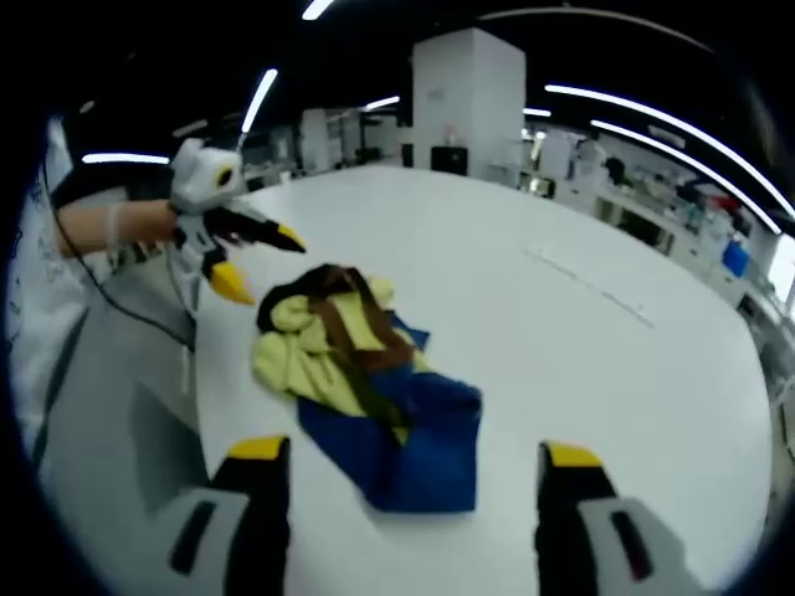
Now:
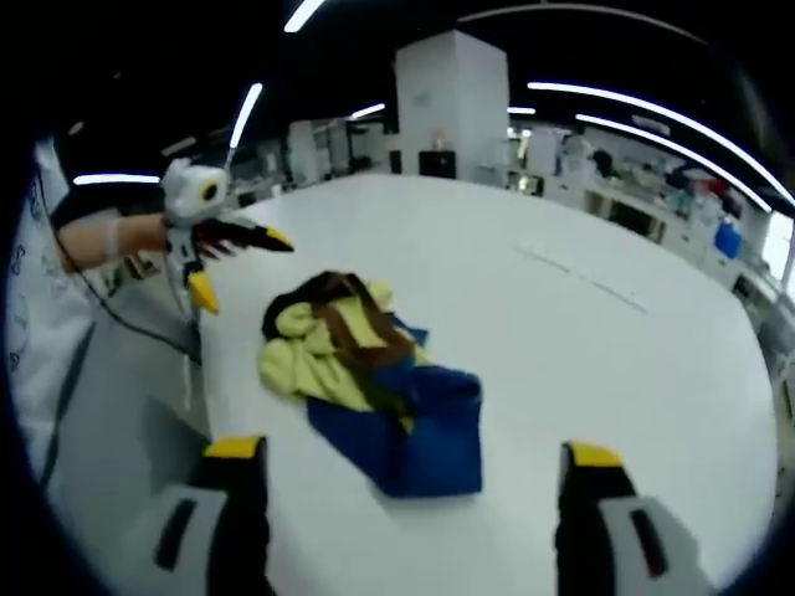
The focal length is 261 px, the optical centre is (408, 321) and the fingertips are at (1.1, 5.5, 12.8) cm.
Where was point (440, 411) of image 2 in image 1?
[438, 423]
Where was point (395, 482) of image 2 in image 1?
[386, 495]
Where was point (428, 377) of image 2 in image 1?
[426, 386]
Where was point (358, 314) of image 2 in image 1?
[357, 312]
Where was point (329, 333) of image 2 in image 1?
[325, 330]
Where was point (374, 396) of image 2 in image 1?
[368, 401]
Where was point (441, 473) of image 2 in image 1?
[434, 489]
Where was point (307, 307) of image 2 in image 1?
[303, 300]
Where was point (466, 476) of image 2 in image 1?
[460, 494]
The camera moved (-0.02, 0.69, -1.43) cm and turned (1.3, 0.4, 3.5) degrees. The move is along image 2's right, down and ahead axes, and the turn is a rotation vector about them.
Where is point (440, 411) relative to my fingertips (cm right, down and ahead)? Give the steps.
Same point in image 1: (438, 423)
Lens distortion: too large to triangulate
Estimated depth ~ 17.1 cm
Right of the camera ~ 2.2 cm
Down from the camera ~ 6.2 cm
From the fingertips = (right, down, depth) - fingertips = (2.2, 6.2, 17.1) - (1.1, 5.5, 12.8) = (1.1, 0.7, 4.3) cm
Between the fingers? no
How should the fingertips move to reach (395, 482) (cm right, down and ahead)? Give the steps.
Same point in image 1: (386, 495)
Lens distortion: too large to triangulate
Estimated depth ~ 14.9 cm
Right of the camera ~ -0.9 cm
Down from the camera ~ 10.7 cm
From the fingertips = (right, down, depth) - fingertips = (-0.9, 10.7, 14.9) - (1.1, 5.5, 12.8) = (-2.0, 5.2, 2.1) cm
Between the fingers? no
